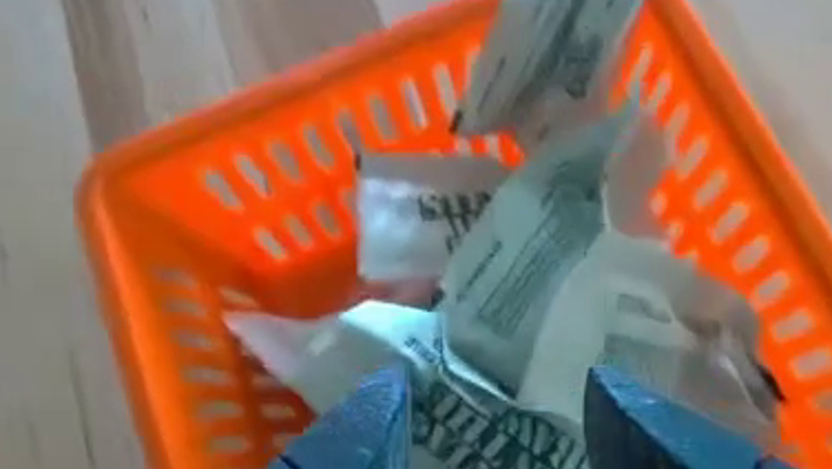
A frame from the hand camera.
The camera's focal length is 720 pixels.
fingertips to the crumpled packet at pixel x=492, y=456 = 1.4 centimeters
